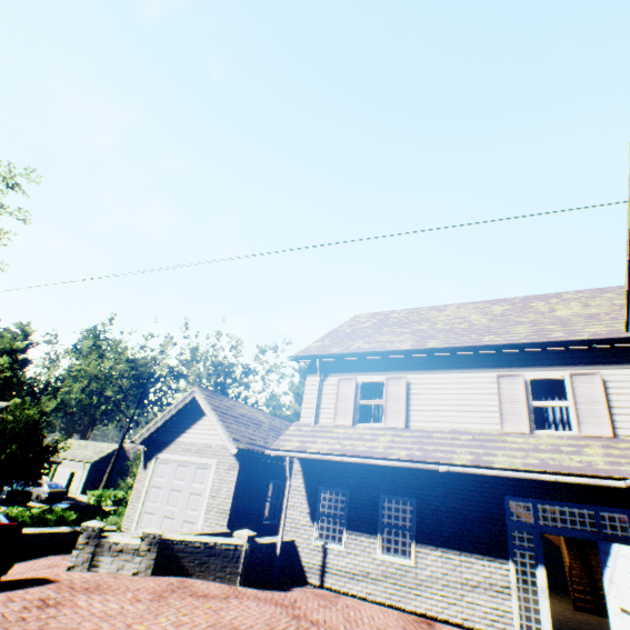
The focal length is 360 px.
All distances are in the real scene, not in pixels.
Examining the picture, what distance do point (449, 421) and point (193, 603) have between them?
7539mm

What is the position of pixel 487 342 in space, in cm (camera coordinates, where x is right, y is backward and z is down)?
(519, -1049, 86)

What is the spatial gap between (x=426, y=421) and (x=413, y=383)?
4.05 feet

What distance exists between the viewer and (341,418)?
11.7 metres

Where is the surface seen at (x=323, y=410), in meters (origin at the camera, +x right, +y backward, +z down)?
(0.34, -12.23, 3.35)

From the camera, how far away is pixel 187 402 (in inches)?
584

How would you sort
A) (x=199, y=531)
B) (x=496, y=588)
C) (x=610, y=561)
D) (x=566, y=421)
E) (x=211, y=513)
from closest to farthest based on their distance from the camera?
(x=610, y=561)
(x=496, y=588)
(x=566, y=421)
(x=199, y=531)
(x=211, y=513)

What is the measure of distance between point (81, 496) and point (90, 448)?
7.33m

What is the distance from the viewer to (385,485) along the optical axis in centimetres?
1020

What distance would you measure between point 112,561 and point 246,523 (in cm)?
563

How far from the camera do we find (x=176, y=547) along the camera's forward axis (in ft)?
27.6

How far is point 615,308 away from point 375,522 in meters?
10.3

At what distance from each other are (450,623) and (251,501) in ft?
24.7

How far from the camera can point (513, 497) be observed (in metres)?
8.62

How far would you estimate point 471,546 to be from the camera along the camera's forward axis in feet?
28.2

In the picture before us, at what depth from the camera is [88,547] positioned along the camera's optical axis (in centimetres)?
803

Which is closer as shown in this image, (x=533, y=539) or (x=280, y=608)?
(x=280, y=608)

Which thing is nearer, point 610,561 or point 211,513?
point 610,561

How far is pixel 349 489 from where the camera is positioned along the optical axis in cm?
1062

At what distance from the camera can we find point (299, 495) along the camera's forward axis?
1128 cm

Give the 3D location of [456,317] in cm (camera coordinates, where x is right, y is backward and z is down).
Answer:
(585, -1449, 13)

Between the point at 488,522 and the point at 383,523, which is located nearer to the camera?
the point at 488,522

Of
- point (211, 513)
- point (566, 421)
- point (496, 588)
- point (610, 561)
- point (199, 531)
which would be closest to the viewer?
point (610, 561)
